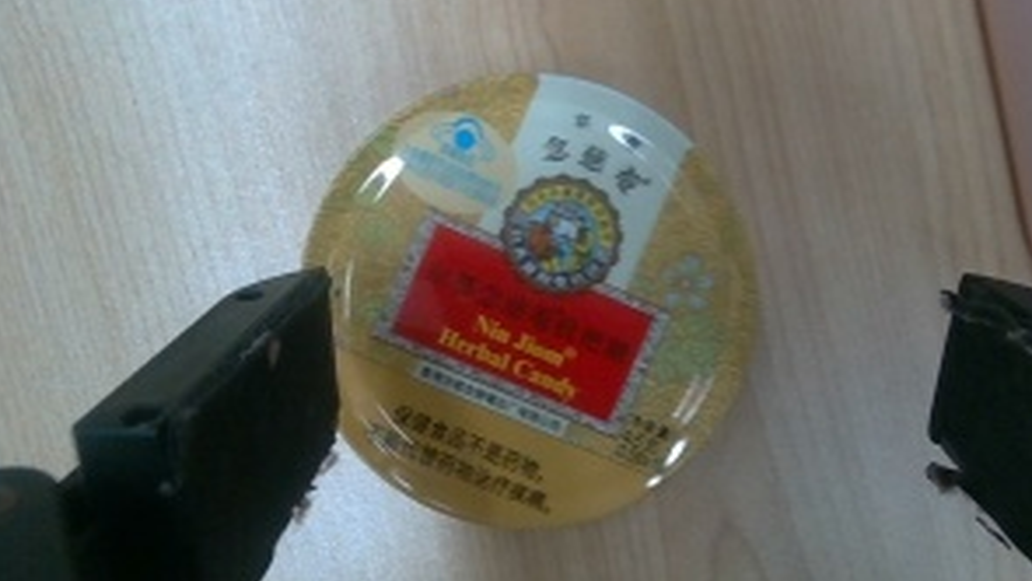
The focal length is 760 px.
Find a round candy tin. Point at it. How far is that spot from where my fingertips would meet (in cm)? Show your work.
Where the fingertips would meet: at (618, 323), depth: about 11.2 cm
Round candy tin: at (526, 239), depth: about 11.6 cm
Forward = object depth - fingertip depth = 11.6 - 11.2 = 0.4 cm
Right of the fingertips: about -1.4 cm
Down from the fingertips: about -1.3 cm
Straight-line distance = sqrt(forward^2 + right^2 + down^2) = sqrt(0.4^2 + (-1.4)^2 + (-1.3)^2) = 2.0 cm
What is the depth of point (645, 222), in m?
0.116
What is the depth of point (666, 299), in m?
0.117
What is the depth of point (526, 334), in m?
0.116
